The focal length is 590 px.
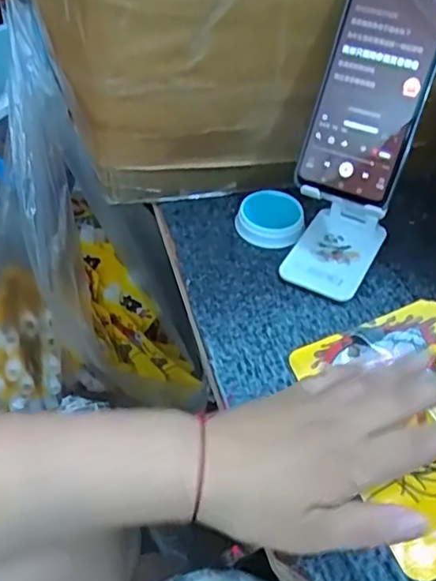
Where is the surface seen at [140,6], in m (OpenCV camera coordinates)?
(-0.055, -0.202, 0.432)

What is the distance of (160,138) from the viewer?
511 millimetres

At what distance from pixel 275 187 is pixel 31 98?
273 millimetres

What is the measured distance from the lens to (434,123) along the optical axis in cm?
54.6

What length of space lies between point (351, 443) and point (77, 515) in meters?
0.156

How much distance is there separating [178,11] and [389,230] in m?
0.252

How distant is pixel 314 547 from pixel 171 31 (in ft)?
1.210

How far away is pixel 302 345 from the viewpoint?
0.446m

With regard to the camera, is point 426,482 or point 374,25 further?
point 374,25

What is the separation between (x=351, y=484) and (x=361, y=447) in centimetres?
2.1

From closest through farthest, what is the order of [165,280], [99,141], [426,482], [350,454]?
[350,454] < [426,482] < [99,141] < [165,280]

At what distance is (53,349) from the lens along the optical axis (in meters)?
0.814

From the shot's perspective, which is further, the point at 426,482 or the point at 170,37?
the point at 170,37

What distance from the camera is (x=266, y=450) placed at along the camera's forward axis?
0.325 m

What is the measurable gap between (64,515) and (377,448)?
176 mm

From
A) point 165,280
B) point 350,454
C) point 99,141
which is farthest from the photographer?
point 165,280

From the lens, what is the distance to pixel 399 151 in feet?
1.410

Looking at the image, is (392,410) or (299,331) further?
(299,331)

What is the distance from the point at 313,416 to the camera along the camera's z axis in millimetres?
343

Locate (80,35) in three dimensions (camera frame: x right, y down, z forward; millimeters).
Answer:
(-109, -201, 478)

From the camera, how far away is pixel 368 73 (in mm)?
425

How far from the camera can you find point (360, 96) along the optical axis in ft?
1.415

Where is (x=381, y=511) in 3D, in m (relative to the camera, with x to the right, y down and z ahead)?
(0.087, 0.117, 0.309)
